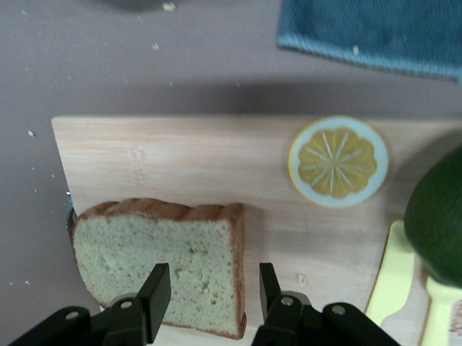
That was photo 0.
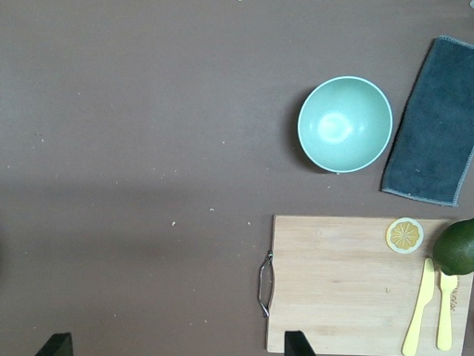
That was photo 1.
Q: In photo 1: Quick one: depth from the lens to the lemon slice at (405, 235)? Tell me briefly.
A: 568 millimeters or so.
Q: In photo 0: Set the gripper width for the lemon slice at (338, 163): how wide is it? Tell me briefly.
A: About 59 millimeters, judging by the image.
